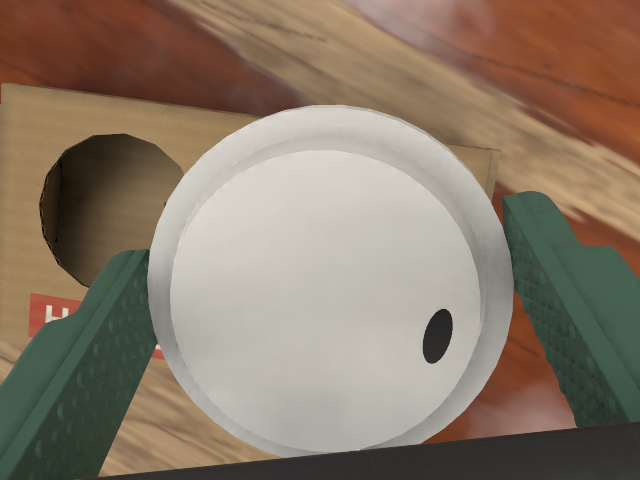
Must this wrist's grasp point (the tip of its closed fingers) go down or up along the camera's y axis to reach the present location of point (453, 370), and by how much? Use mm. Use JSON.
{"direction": "down", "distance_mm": 23}

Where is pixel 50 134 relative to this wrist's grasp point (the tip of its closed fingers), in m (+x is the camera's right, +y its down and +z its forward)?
(-0.119, -0.050, 0.113)

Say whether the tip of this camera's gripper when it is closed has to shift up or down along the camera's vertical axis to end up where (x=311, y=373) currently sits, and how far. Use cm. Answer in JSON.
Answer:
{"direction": "down", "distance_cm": 2.5}

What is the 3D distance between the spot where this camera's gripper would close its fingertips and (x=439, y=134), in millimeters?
171

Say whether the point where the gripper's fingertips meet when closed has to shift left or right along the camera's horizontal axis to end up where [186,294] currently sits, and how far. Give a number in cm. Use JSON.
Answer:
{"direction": "left", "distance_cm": 3.0}

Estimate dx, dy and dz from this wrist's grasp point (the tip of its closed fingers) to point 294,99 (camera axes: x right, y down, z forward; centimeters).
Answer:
(-1.4, -7.5, 15.4)

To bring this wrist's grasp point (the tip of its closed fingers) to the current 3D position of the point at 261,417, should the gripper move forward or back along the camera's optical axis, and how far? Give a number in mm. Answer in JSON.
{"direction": "back", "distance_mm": 18}

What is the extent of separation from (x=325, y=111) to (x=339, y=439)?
0.072 m

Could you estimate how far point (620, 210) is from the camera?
301 mm

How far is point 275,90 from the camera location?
1.008 ft

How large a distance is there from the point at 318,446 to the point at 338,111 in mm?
74

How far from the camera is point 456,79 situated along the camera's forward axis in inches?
11.74

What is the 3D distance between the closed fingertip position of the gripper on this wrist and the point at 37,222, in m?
0.176

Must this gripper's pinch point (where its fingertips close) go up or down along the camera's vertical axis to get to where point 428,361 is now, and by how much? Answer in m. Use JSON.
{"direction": "down", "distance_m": 0.021}

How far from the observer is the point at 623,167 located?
29.8 cm

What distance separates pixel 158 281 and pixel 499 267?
0.256ft

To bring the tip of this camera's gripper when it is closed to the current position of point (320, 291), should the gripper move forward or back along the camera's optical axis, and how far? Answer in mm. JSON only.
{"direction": "back", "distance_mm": 24}

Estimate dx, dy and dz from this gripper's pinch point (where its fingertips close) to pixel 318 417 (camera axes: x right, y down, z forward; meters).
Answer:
(-0.002, 0.035, -0.019)

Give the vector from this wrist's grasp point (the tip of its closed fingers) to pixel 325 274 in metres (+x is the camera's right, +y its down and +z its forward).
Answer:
(0.000, 0.003, -0.024)

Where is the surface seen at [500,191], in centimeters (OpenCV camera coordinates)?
(9.0, -2.4, 30.5)
